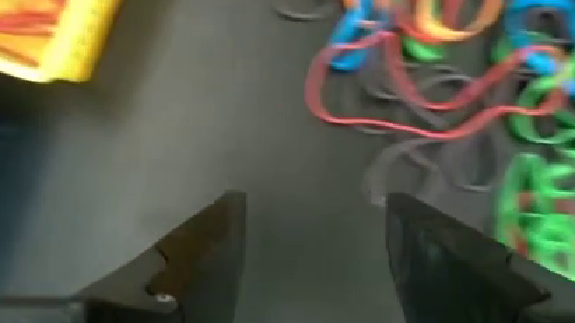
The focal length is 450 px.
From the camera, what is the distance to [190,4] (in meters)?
0.240

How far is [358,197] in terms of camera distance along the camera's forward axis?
0.239 meters

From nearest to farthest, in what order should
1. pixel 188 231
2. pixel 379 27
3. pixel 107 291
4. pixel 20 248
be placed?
pixel 107 291
pixel 188 231
pixel 20 248
pixel 379 27

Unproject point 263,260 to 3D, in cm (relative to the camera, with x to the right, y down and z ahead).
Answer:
(-1.2, 5.0, 23.0)

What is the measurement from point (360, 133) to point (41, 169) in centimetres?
16.5

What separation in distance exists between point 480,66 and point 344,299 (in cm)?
14.7

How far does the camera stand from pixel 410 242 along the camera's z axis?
81mm

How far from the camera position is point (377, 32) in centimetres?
24.1

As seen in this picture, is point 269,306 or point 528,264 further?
point 269,306

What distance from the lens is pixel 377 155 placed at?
243 millimetres

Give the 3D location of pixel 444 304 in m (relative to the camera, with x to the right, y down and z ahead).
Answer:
(0.023, 0.021, 0.068)

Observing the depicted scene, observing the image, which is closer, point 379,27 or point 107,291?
point 107,291

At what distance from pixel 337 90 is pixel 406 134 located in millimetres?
44

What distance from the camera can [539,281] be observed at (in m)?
0.067

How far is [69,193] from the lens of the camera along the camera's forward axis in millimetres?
222

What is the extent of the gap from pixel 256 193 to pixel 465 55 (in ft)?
0.456

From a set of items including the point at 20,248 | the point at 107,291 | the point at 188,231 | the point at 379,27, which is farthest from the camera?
the point at 379,27

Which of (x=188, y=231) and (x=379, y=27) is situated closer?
(x=188, y=231)

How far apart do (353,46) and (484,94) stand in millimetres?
78

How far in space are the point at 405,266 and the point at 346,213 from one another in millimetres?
158

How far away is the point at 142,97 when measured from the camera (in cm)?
23.2

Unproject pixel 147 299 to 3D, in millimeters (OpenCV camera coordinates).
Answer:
(-18, 18, 58)

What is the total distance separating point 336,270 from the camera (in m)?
0.234
